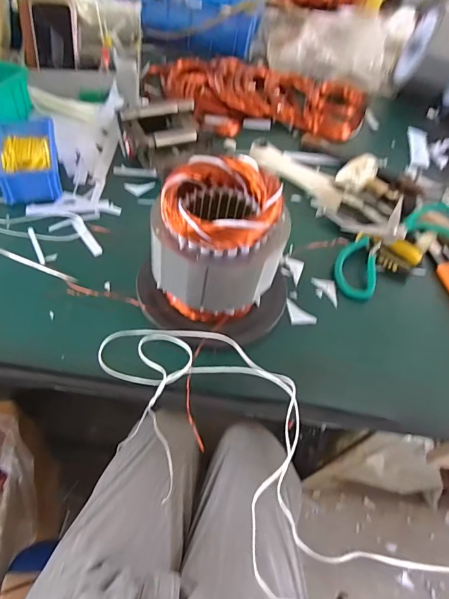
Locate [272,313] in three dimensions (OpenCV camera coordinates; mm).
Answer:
(56, 22, 511)

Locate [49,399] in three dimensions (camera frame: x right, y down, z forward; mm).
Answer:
(-543, 309, 1097)

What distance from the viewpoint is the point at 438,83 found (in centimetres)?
93.6

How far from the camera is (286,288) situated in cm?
54.8

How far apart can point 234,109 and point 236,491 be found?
731 mm

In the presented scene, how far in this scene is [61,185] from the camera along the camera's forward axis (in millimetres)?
649

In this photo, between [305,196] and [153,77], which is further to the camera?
[153,77]

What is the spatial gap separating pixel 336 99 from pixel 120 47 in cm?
45.8

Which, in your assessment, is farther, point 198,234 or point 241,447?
point 241,447

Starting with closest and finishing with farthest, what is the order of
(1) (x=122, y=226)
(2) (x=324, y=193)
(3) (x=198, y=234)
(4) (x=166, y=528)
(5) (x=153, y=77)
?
(3) (x=198, y=234) → (4) (x=166, y=528) → (1) (x=122, y=226) → (2) (x=324, y=193) → (5) (x=153, y=77)

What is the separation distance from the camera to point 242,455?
23.50 inches

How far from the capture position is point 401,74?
3.184 feet

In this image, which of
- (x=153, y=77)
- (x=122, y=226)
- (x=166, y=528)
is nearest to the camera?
(x=166, y=528)

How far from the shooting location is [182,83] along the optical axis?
2.768ft

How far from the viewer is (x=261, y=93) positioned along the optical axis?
2.845 ft

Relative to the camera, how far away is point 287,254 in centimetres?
58.0

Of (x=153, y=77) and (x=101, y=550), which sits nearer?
(x=101, y=550)

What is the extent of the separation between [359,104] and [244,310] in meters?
0.625

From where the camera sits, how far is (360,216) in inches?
25.84

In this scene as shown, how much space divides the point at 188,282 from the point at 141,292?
100mm

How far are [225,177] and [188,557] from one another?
1.634 ft

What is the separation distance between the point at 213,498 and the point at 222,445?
3.73 inches

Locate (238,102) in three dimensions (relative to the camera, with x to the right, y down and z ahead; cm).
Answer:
(1.8, -39.3, 85.6)
